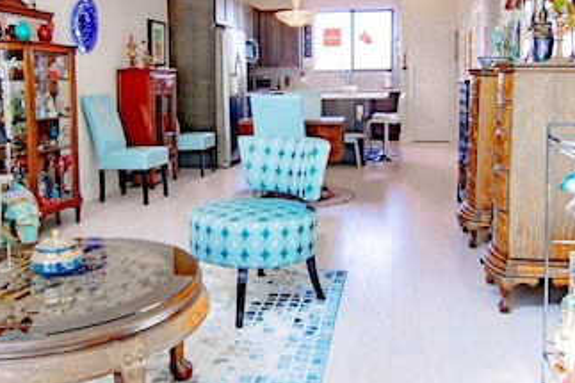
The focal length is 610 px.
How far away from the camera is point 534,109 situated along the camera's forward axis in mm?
3011

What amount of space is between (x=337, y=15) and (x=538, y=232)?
340 inches

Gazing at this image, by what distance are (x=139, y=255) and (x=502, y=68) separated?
2048 millimetres

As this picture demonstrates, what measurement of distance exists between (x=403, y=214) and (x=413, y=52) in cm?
604

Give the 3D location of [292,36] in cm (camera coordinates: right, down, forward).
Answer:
(10, -284, 1100)

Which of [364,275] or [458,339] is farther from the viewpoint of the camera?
[364,275]

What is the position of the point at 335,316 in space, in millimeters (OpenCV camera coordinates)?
(234, 600, 3106)

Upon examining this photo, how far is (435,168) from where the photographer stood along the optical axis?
7.78 metres

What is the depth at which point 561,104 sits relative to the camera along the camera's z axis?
9.81ft

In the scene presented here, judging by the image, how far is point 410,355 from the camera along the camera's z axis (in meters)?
2.70

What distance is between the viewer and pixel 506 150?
10.5 ft

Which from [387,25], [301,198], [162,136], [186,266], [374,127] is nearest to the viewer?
[186,266]

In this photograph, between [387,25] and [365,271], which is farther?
[387,25]

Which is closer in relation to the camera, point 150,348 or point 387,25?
point 150,348

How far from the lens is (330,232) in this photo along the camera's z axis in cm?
472

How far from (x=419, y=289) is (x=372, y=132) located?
5.79 meters

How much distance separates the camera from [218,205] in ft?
10.7

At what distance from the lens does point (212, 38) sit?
24.8 ft

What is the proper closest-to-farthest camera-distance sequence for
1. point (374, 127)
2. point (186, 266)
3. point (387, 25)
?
point (186, 266), point (374, 127), point (387, 25)

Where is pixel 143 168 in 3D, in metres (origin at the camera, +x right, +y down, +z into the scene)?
(-1.33, -0.22, 5.63)

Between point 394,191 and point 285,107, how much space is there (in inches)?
55.6

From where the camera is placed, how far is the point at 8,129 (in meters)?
4.22

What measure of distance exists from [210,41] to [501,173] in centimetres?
509
